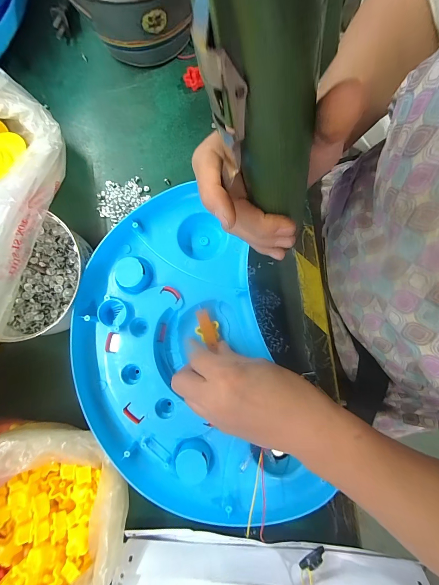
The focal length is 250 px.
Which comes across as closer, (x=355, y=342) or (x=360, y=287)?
(x=360, y=287)

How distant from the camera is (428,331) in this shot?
6.43 inches

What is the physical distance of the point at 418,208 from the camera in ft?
0.516

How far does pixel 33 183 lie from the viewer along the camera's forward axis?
0.265 meters

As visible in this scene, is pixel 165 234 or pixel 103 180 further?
pixel 103 180

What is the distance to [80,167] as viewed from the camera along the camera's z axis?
1.103 feet

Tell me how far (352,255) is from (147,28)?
33.3cm

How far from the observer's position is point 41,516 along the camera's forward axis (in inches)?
9.22

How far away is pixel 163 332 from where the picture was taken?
29.1cm

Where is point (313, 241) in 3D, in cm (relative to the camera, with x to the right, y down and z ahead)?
(11.4, -6.1, 31.5)

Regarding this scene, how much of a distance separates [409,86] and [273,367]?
217 millimetres

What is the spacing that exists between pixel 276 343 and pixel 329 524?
0.638 ft

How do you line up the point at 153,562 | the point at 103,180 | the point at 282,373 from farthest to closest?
1. the point at 103,180
2. the point at 153,562
3. the point at 282,373

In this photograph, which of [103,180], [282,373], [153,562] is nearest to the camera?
[282,373]

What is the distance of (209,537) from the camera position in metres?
0.249

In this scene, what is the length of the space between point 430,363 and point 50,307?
1.196ft

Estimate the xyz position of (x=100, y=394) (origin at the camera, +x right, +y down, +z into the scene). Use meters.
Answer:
(-0.124, 0.108, 0.259)

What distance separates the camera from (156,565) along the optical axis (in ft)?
0.741

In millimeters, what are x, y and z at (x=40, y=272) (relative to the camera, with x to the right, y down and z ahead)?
(-211, -21, 299)

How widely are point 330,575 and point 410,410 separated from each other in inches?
7.46

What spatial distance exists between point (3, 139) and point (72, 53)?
0.163 m

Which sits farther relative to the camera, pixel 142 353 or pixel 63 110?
pixel 63 110

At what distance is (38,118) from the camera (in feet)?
0.985
